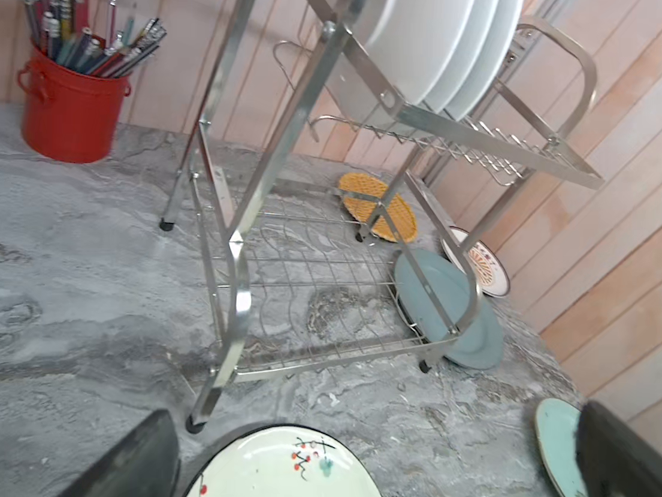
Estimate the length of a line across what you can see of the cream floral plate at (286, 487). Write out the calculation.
True size ≈ 16.9 cm
Edge pixels: (191, 485), (375, 485)
Size in pixels = 375 − 191 = 184 px
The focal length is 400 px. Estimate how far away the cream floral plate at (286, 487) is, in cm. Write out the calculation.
Depth = focal length × true size / size in pixels = 400 × 16.9 / 184 = 36.7 cm
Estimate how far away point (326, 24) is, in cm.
24.3
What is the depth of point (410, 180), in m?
0.617
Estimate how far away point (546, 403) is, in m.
0.625
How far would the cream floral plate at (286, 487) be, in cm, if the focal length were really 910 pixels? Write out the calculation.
Depth = focal length × true size / size in pixels = 910 × 16.9 / 184 = 83.6 cm
